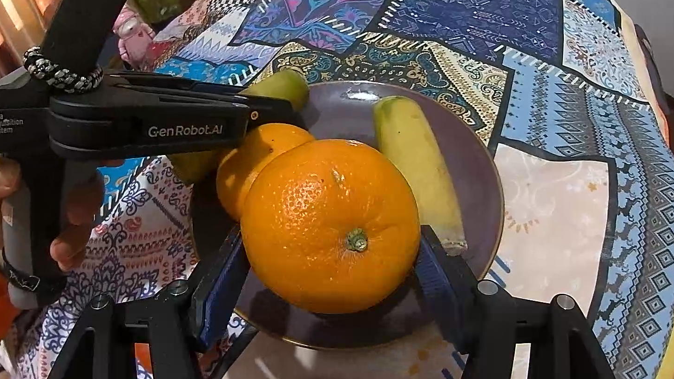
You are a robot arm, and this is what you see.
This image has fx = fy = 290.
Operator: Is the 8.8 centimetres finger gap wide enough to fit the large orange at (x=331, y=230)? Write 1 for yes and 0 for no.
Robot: 1
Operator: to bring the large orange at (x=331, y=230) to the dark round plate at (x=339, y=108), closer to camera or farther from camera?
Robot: Farther
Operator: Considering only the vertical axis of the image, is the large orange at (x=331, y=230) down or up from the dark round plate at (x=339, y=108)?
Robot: Down
